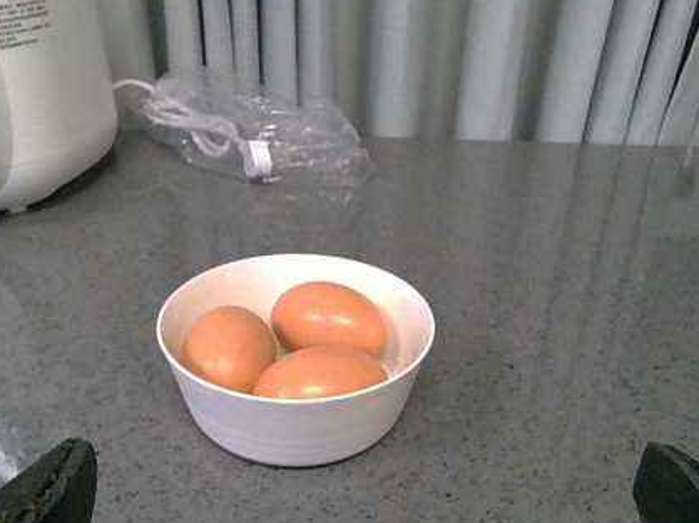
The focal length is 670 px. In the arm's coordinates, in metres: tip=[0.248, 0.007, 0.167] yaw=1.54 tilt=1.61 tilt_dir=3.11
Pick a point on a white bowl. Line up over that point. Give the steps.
White bowl: pixel (300, 423)
Spot straight below the gripper: below the picture
Gap right in the picture ≈ -0.011 m
Gap up in the picture ≈ 0.121 m
Picture right, in the arm's axes = (cos(yaw), sin(yaw)) = (cos(1.54), sin(1.54)) = (0.031, 1.000)
Picture up, in the arm's axes = (-sin(yaw), cos(yaw)) = (-1.000, 0.031)
Move = gap right · picture right + gap up · picture up = -0.011 · (0.031, 1.000) + 0.121 · (-1.000, 0.031) = (-0.121, -0.007) m
Target = tip + move = (0.248, 0.007) + (-0.121, -0.007) = (0.127, 0.000) m
Length of the move = √((-0.121)² + (-0.007)²) = 0.121 m
Lined up to begin with (within 0.02 m)? 0.121 ≥ 0.02, so no
